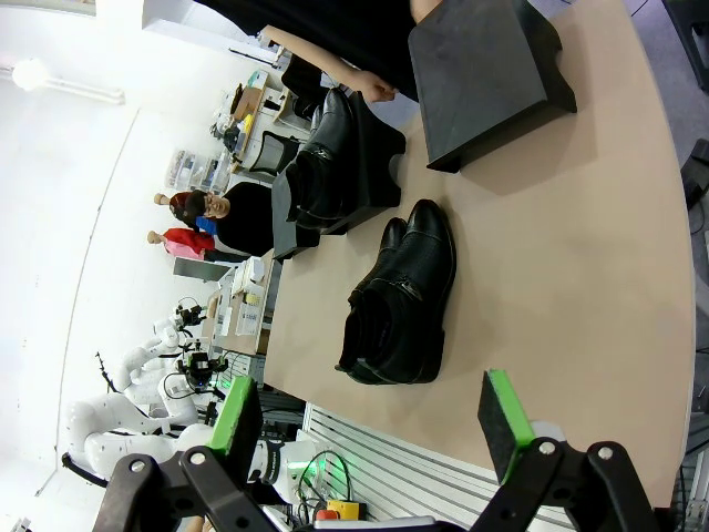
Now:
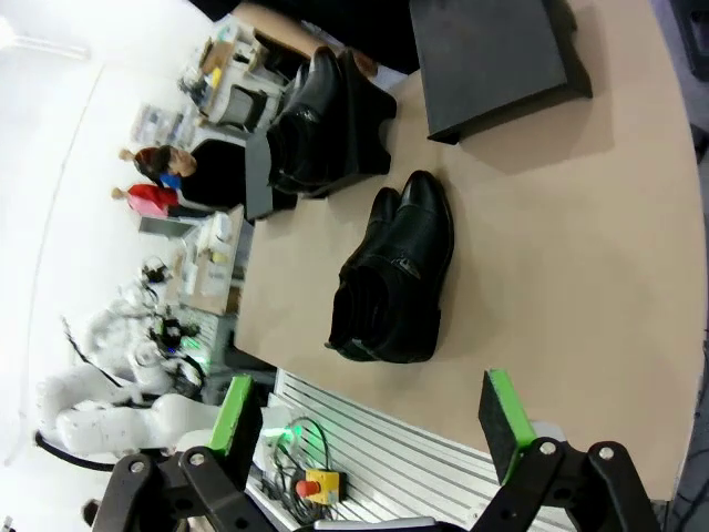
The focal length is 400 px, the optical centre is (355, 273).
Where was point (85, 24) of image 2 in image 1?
[118, 71]
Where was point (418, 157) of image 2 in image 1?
[424, 189]
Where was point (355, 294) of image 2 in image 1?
[362, 317]
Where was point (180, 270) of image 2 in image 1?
[215, 313]
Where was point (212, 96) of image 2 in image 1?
[244, 143]
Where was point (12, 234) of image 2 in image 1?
[48, 272]
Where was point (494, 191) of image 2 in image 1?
[492, 213]
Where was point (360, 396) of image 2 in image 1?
[373, 420]
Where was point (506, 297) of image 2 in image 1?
[504, 313]
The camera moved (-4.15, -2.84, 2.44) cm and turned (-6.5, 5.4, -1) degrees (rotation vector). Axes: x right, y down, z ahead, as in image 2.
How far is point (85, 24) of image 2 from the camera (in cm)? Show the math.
Match in image 1: (118, 71)
Lens distortion: too large to triangulate
Estimated depth ≈ 347.0 cm
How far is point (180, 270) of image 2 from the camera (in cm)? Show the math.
Match in image 1: (215, 313)
Lens distortion: too large to triangulate
Estimated depth ≈ 330.7 cm
